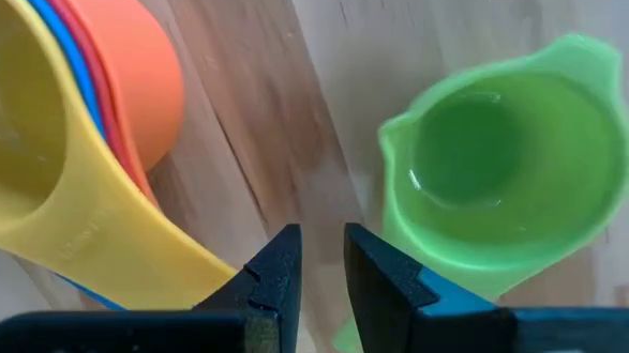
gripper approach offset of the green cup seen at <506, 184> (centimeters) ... 2.2
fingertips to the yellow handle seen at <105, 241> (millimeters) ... 63
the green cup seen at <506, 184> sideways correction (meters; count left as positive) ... -0.067
